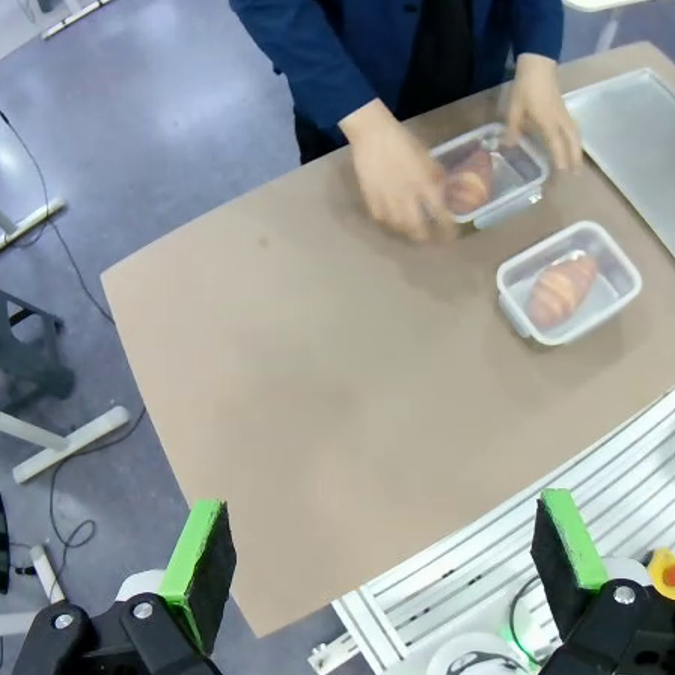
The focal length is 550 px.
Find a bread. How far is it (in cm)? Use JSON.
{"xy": [559, 290], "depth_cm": 71.5}
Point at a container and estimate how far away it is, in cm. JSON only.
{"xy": [616, 285], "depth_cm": 73.9}
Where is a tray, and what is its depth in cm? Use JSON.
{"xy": [666, 160], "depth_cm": 84.6}
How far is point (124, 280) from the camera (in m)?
0.785
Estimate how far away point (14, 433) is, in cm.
129.4
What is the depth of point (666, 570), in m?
0.690
